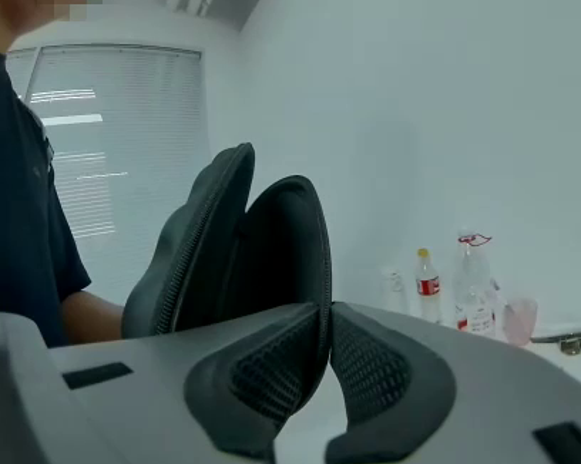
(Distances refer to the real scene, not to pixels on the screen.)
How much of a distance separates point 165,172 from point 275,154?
65.5 centimetres

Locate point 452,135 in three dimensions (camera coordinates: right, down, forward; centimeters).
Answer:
(39.6, -23.0, 40.2)

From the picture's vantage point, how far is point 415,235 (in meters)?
0.559

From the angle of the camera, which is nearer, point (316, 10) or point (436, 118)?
point (436, 118)

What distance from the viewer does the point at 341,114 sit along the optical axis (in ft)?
2.230

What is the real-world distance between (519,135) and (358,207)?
1.692ft

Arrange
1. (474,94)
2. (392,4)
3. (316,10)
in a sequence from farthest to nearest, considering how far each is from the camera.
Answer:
(316,10), (392,4), (474,94)

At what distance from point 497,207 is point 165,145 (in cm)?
152.3

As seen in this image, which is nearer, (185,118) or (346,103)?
(346,103)

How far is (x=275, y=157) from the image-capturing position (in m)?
1.071

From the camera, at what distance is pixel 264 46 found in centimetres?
102.0

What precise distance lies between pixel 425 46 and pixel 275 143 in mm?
806

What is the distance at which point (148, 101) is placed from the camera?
108.0 cm

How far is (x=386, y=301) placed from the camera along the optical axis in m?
0.594

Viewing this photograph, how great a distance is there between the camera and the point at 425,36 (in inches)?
14.22

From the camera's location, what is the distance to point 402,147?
0.526 m

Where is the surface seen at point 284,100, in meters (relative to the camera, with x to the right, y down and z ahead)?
(-0.049, -0.641, 0.938)

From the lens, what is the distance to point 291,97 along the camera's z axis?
2.926 ft

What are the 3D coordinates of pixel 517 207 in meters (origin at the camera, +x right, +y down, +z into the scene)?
(0.497, -0.036, 0.317)

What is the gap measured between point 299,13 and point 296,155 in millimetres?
730

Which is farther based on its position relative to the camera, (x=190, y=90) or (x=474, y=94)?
(x=190, y=90)

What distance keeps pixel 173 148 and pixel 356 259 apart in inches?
46.56

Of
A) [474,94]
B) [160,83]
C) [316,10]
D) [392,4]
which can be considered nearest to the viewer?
[474,94]
